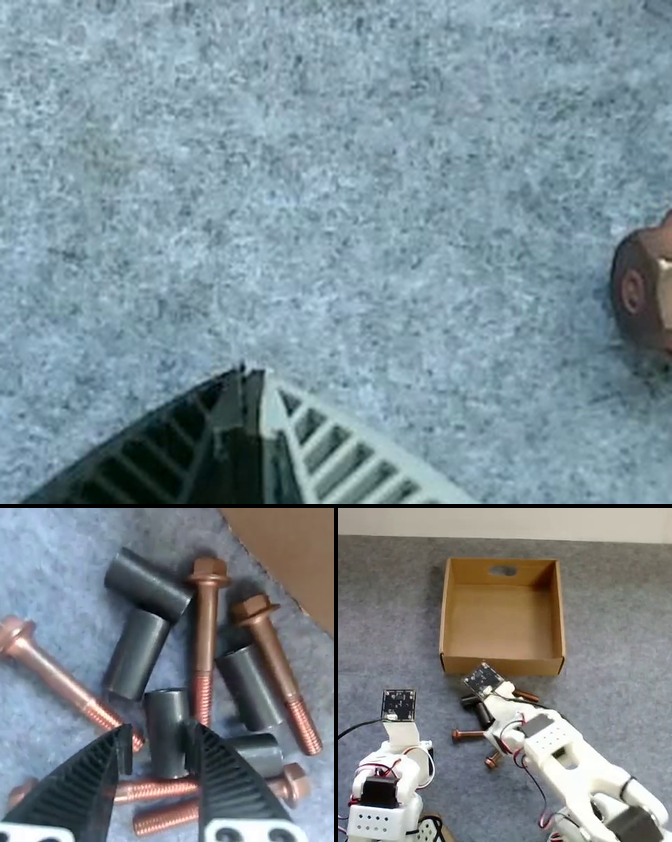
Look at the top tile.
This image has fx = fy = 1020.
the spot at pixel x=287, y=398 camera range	5 inches
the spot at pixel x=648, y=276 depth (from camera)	5 inches
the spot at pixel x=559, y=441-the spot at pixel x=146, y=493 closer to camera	the spot at pixel x=146, y=493
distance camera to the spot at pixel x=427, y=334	5 inches
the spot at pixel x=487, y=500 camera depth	5 inches
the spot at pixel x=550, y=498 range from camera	5 inches
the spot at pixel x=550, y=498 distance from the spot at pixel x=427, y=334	1 inch
